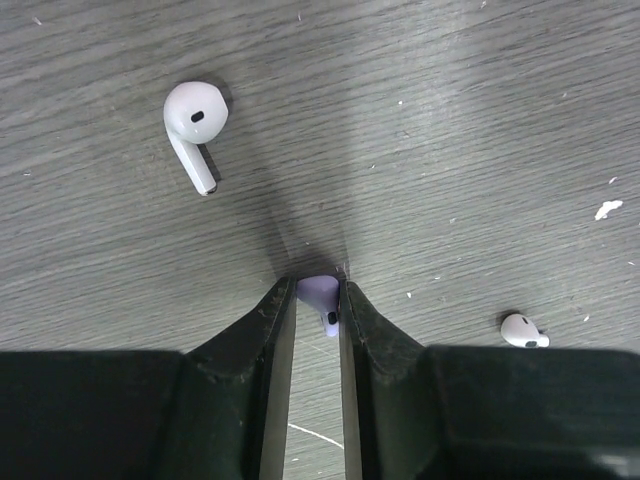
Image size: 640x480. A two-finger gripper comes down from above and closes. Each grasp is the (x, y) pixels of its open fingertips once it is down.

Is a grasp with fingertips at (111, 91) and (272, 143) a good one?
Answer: Yes

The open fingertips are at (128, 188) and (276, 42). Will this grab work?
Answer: No

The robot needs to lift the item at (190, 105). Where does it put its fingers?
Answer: [[121, 117], [267, 138]]

